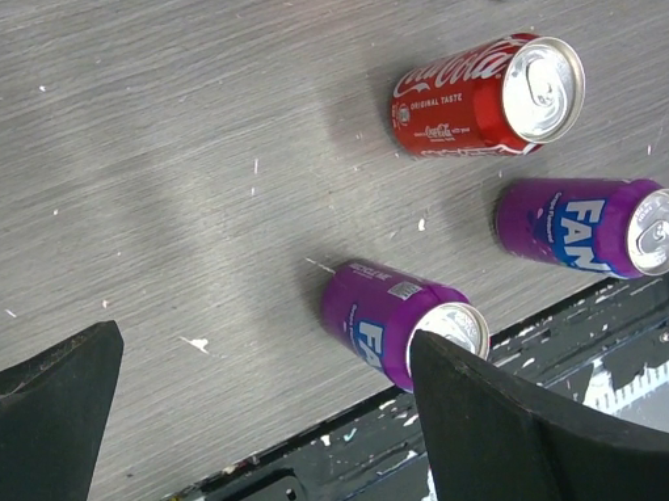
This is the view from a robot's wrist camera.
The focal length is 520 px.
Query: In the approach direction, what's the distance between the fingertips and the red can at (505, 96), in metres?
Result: 0.159
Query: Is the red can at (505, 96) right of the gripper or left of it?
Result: right
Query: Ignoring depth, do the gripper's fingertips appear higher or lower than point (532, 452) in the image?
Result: higher
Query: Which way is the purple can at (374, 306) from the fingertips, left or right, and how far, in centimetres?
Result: right 6.3
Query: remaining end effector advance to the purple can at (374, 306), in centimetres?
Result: 9.9
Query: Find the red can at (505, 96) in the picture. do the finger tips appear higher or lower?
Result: lower
